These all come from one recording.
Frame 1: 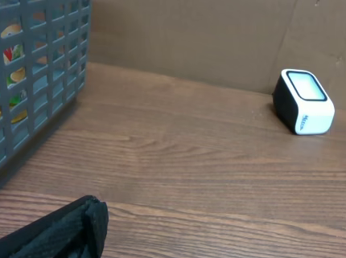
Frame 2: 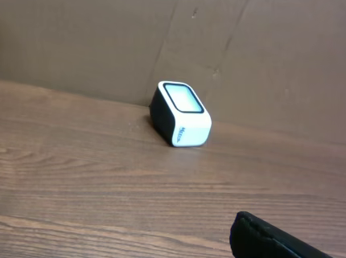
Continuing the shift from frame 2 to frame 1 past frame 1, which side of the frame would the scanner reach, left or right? right
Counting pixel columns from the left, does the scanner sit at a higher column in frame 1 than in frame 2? yes
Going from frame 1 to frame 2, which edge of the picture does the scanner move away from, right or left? right
